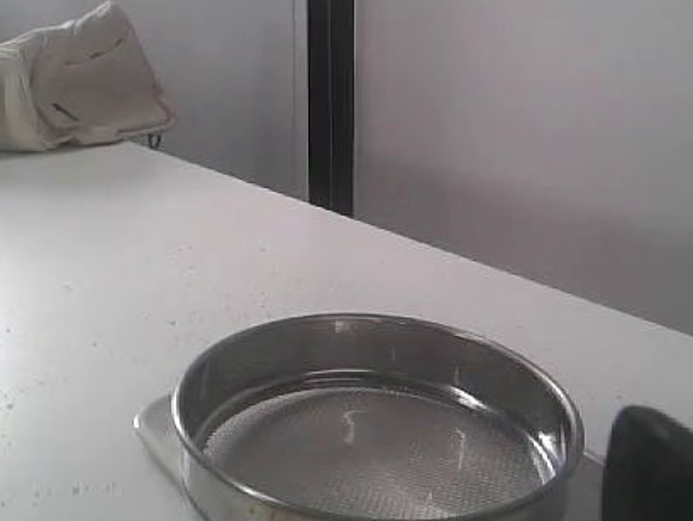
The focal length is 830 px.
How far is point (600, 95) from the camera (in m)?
1.16
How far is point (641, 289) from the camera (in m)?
1.21
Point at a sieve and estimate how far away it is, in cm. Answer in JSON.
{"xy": [380, 460], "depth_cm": 49.3}
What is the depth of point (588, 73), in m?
1.17
